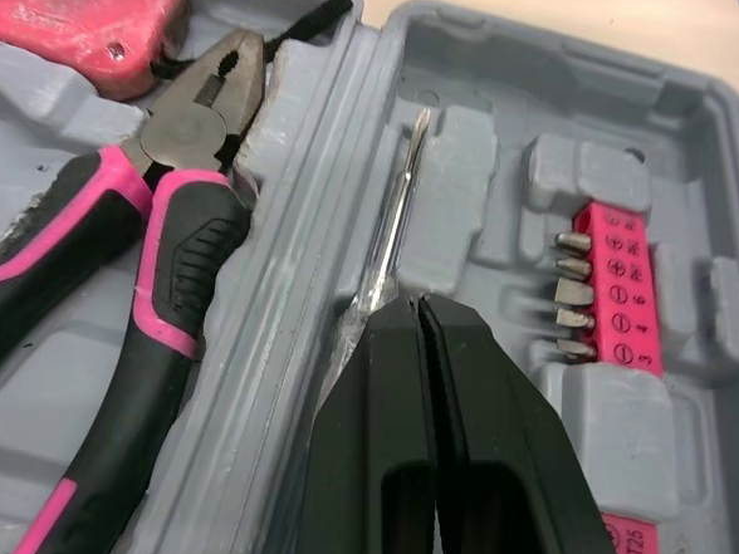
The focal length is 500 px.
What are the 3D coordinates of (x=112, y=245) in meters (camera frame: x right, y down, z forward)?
(-0.063, -0.008, 0.122)

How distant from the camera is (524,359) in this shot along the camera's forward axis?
0.126 m

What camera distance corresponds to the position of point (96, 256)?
0.393 feet

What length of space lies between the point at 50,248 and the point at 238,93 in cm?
6.3

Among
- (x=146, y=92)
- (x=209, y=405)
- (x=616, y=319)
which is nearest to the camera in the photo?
(x=209, y=405)

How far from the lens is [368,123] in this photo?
13.7 cm

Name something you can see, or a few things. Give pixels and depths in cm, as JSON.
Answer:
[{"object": "thin metal screwdriver shaft", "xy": [394, 230], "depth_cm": 12.6}]

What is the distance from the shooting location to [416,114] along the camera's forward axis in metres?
0.150

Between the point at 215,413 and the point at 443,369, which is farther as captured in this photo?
the point at 215,413

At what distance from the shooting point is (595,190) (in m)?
0.137

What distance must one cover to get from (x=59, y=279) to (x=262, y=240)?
0.047 meters

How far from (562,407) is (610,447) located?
0.043 ft

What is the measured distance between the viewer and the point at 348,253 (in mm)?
121

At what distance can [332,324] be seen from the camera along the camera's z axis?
0.116 metres

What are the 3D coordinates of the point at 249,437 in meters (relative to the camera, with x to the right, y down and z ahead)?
(-0.024, 0.032, 0.099)

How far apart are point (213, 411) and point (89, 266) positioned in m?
0.050

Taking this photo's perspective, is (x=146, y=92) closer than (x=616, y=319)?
No

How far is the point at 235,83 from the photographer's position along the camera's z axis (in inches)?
5.57
